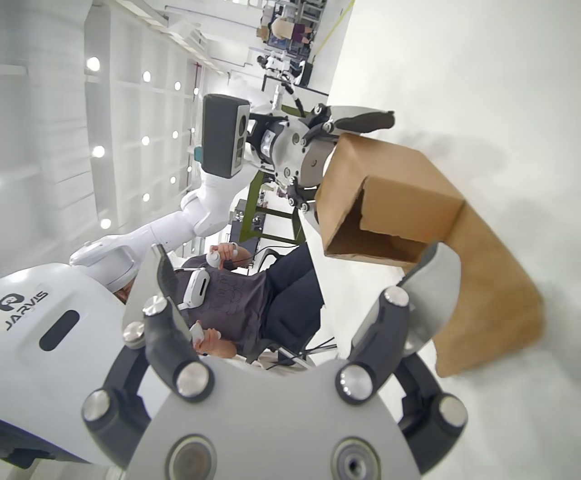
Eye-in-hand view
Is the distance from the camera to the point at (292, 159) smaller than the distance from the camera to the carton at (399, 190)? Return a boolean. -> false
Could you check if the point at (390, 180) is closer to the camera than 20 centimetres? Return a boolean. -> true
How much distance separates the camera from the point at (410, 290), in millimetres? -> approx. 78 millimetres
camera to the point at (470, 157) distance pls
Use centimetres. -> approx. 14.9 centimetres
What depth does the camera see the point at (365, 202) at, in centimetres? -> approx. 14.7 centimetres
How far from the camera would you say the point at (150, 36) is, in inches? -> approx. 174.1 inches
